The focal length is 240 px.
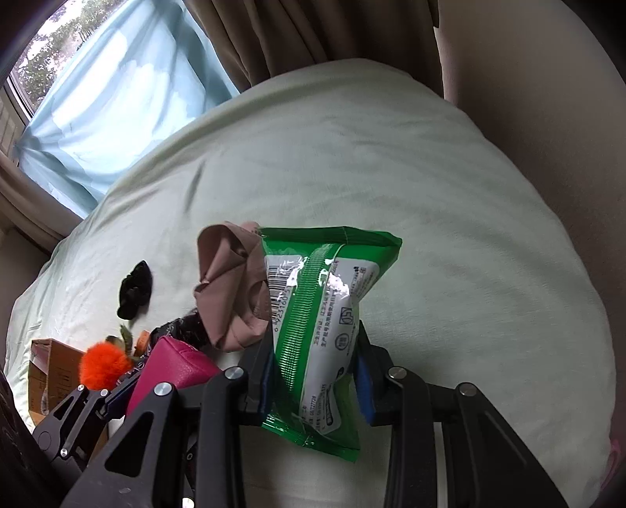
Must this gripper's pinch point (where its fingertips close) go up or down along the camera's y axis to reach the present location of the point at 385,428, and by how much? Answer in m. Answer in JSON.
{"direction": "down", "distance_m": 0.065}

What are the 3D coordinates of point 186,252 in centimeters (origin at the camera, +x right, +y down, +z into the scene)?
(-15.7, -1.9, 26.9)

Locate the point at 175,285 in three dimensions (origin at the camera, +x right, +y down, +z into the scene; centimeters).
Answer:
(-16.4, 2.1, 25.1)

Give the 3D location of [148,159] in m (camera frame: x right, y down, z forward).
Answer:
(-0.398, -0.262, 0.435)

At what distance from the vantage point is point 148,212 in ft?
1.254

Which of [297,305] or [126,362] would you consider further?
[126,362]

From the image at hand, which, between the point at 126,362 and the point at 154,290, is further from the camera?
the point at 154,290

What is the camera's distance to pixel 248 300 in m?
0.174

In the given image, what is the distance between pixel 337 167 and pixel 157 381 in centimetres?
25.4

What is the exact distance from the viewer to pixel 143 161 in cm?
44.0

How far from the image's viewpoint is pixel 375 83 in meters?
0.320

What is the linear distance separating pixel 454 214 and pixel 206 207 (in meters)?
0.294

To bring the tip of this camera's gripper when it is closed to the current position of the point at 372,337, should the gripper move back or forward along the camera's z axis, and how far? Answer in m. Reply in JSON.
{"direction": "forward", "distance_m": 0.026}

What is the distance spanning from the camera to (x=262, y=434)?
0.465 feet

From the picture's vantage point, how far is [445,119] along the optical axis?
0.235 metres

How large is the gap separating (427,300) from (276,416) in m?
0.122

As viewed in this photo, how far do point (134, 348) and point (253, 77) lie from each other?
1.965ft

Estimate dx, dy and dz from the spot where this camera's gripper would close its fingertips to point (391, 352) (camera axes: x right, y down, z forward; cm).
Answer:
(5.0, 1.9, 1.5)

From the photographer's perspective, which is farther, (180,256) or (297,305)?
(180,256)

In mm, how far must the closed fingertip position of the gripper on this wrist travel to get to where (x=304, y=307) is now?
38

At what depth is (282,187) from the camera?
0.261m

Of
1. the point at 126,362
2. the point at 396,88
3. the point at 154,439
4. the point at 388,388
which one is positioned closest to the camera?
the point at 154,439

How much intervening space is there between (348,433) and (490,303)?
4.95 inches

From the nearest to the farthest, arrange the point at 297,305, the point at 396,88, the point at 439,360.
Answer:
the point at 297,305
the point at 439,360
the point at 396,88

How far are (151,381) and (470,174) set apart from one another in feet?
1.010

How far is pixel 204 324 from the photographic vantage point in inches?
6.41

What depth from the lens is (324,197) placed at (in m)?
0.232
